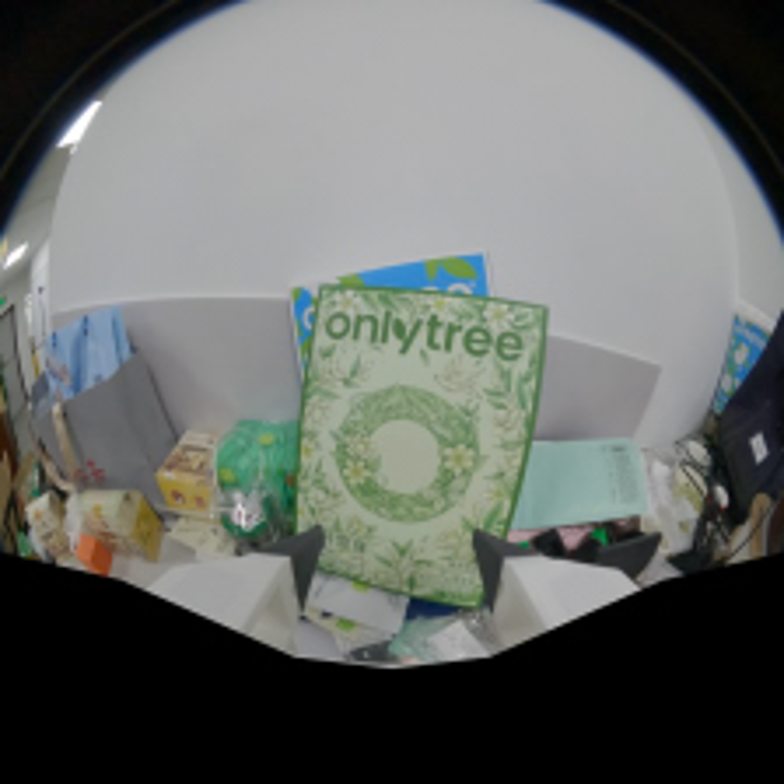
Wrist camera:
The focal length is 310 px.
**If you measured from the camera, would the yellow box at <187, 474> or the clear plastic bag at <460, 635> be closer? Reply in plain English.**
Going with the clear plastic bag.

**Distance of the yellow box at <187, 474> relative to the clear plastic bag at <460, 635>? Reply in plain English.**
Close to 0.357 m.

